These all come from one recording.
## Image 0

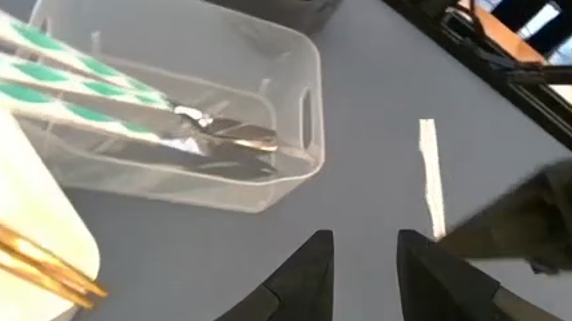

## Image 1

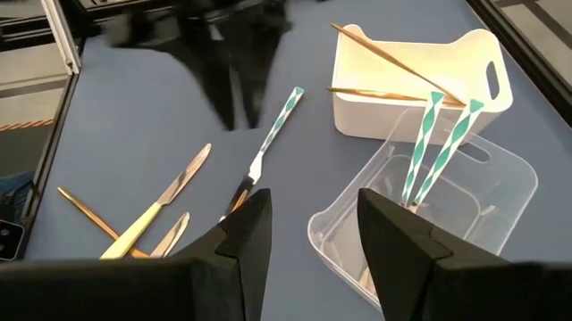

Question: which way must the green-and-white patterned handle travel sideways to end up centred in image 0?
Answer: right

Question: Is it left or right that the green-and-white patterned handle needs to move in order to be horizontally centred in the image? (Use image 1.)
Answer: left

